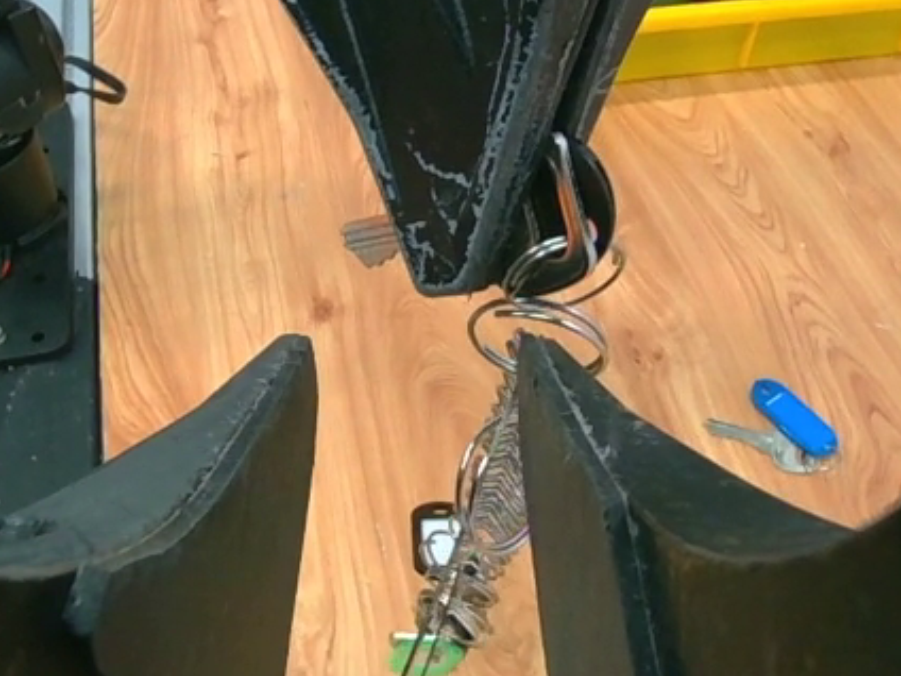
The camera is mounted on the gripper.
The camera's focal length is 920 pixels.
Query: Measure the sideways offset of the blue-headed key at pixel (791,417) from the jaws. I need it in centimeters. Reply in plain English.
Result: The horizontal offset in the image from the tool tip to the blue-headed key at pixel (791,417) is 18.6 centimetres right.
Query: Looking down the gripper's axis, how far ahead of the tips is the blue-headed key at pixel (791,417)? I need it in centimeters. Reply in plain English.
Result: The blue-headed key at pixel (791,417) lies ahead of the gripper tips, along the gripper axis, by 14.1 centimetres.
